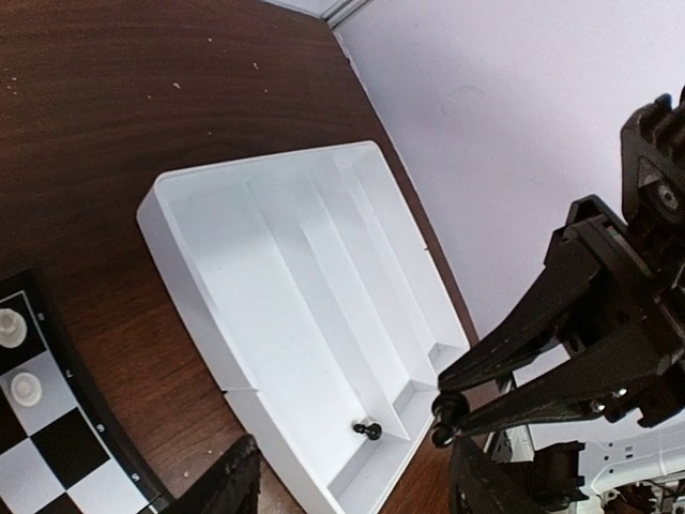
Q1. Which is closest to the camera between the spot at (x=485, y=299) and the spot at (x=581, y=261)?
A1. the spot at (x=581, y=261)

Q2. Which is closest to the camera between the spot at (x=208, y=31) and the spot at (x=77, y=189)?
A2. the spot at (x=77, y=189)

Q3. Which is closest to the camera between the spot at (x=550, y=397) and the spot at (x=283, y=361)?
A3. the spot at (x=550, y=397)

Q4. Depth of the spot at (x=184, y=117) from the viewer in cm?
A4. 25.3 cm

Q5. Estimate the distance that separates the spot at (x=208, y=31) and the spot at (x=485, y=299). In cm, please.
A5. 54.4 cm

